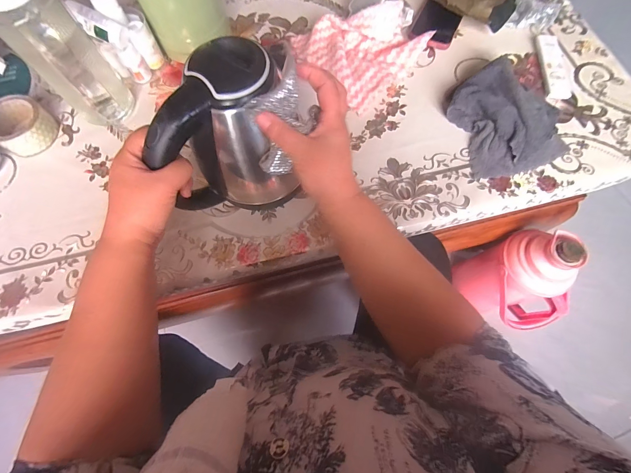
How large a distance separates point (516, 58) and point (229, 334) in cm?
108.1

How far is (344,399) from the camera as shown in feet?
0.76

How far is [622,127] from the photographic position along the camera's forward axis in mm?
487

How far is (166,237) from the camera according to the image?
42.2 cm

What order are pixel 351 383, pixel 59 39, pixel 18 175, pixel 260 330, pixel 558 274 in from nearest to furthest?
1. pixel 351 383
2. pixel 59 39
3. pixel 18 175
4. pixel 558 274
5. pixel 260 330

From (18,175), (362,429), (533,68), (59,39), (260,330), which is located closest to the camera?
(362,429)

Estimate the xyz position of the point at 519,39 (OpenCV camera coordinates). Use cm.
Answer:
(38.5, -37.2, 54.6)

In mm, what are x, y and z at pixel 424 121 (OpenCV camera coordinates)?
(185, -196, 491)

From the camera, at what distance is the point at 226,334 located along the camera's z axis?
3.399 feet

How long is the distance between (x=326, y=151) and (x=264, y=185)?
0.518 ft

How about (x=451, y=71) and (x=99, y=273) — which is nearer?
(x=99, y=273)

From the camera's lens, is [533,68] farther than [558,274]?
No

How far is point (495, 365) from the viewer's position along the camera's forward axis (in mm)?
246

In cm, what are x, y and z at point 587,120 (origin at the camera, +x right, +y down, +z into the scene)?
(46.4, -19.8, 49.3)

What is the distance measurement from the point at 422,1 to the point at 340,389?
0.74 meters

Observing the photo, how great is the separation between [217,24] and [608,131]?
0.70m

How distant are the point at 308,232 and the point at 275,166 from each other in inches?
5.06

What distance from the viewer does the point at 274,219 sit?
433 millimetres

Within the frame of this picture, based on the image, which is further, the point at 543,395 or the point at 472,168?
the point at 472,168

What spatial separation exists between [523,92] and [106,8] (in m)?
0.67

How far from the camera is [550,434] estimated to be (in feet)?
0.57

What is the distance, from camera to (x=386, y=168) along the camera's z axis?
1.512ft

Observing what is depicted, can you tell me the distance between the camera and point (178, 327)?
93.6 cm
